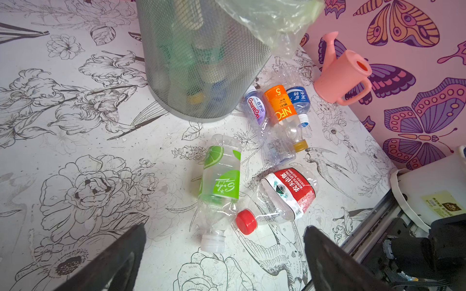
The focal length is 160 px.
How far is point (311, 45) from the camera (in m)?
0.695
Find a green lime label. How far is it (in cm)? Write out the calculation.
Position in the image: (227, 183)
Endpoints: (215, 183), (239, 184)
Size in the image = sqrt((239 - 215)**2 + (184 - 183)**2) = 24 px
Physical size ~ 3.6 cm
Depth = focal length * physical size / size in the image = 160 * 3.6 / 24 = 24.0 cm
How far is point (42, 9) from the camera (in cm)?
33.4
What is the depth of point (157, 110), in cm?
32.0
